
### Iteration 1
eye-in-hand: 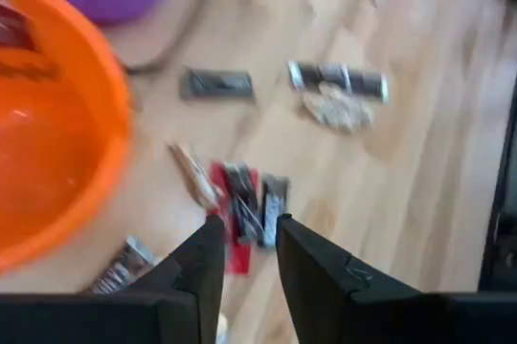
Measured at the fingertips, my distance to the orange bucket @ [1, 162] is 25.4 centimeters.

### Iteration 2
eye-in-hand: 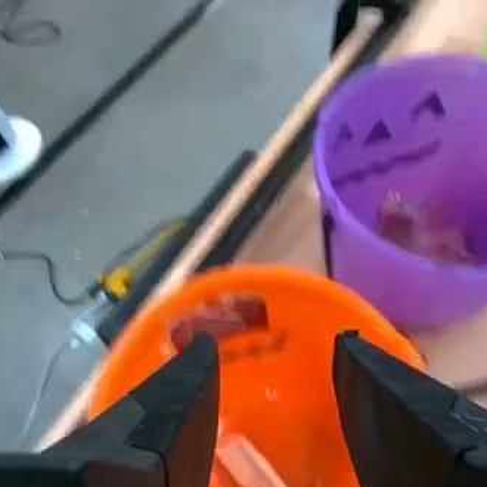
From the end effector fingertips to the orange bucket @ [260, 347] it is 21.8 centimeters.

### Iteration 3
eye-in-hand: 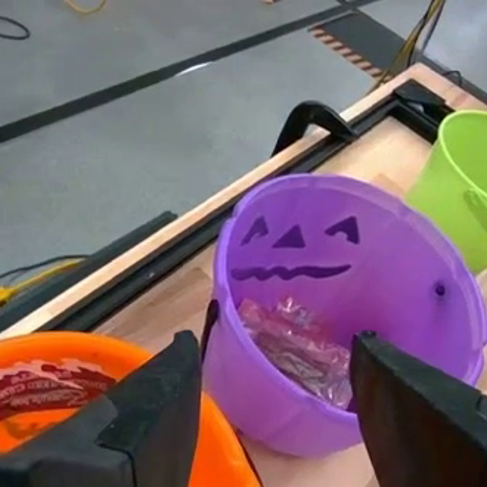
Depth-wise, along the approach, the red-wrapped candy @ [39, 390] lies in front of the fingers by 10.8 centimeters.

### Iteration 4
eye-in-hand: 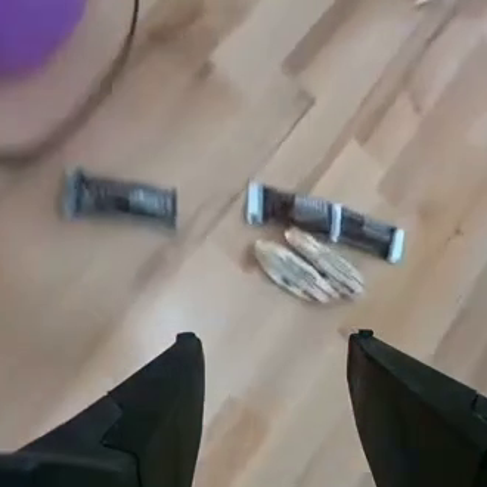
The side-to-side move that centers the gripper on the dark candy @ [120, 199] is 9.1 centimeters left.

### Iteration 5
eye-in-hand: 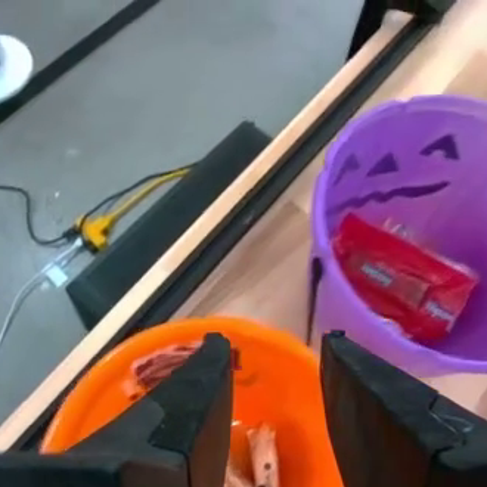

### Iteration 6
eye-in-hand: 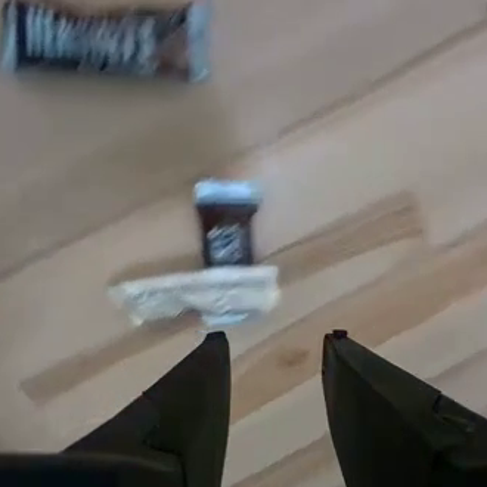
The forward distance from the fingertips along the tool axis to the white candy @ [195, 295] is 12.6 centimeters.
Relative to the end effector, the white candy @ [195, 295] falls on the left.
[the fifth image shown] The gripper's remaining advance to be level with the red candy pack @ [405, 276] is 26.0 centimeters.
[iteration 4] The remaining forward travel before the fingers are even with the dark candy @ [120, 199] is 23.3 centimeters.
